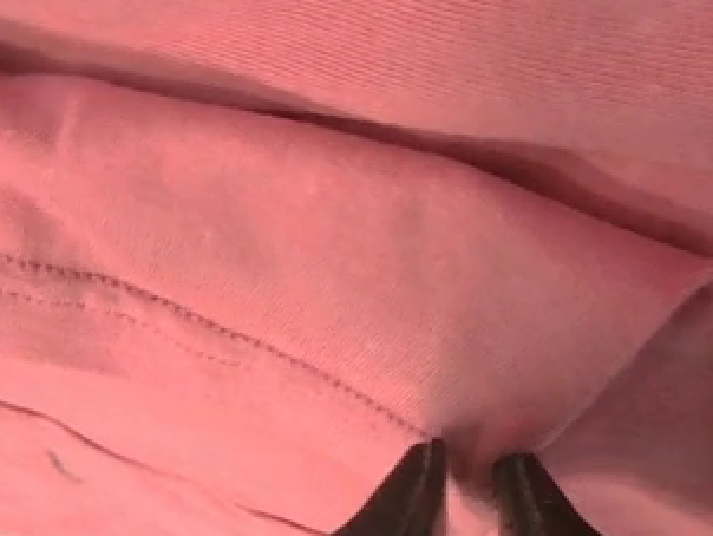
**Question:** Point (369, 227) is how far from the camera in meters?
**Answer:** about 0.123 metres

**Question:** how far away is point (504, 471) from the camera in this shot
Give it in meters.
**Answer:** about 0.131 metres

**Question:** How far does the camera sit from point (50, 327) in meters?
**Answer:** about 0.164 metres

